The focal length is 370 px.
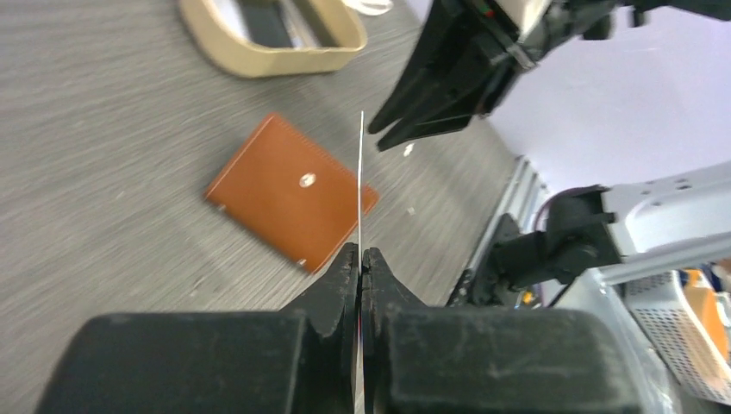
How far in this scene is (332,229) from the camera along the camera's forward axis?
0.937 feet

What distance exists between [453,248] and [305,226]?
231mm

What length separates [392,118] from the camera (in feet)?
0.989

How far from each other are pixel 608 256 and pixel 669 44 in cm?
37.0

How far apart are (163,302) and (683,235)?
17.70 inches

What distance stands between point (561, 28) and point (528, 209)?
1.397 ft

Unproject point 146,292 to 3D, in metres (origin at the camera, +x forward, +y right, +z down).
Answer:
(0.223, -0.132, 0.050)

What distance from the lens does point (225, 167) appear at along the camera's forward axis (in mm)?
265

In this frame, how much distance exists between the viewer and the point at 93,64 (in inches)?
10.09

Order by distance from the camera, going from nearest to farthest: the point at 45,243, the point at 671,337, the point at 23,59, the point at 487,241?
the point at 45,243 → the point at 23,59 → the point at 487,241 → the point at 671,337

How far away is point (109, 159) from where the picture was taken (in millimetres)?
239

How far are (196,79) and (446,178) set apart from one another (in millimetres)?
325

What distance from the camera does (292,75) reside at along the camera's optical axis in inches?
15.15

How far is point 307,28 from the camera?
39.8 centimetres

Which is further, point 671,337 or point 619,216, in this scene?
point 671,337

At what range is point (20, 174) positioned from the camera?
206mm

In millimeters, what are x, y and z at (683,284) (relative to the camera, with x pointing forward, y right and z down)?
(756, 653, 153)

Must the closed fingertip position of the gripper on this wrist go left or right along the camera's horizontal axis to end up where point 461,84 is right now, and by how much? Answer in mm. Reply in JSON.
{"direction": "right", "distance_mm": 68}

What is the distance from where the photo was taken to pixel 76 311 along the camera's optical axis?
198 mm

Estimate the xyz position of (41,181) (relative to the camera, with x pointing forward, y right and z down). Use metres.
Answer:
(0.211, -0.185, -0.016)

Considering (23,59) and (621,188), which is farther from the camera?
(621,188)

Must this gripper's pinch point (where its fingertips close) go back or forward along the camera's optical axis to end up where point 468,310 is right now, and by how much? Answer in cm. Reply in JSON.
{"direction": "back", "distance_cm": 11.5}

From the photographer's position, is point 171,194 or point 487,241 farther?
point 487,241

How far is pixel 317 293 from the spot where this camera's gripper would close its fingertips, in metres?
0.057

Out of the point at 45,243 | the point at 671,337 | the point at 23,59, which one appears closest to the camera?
the point at 45,243

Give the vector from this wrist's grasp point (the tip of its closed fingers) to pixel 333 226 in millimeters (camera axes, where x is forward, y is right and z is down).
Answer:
(136, -22, -5)

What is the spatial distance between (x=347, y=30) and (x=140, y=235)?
1.037 feet
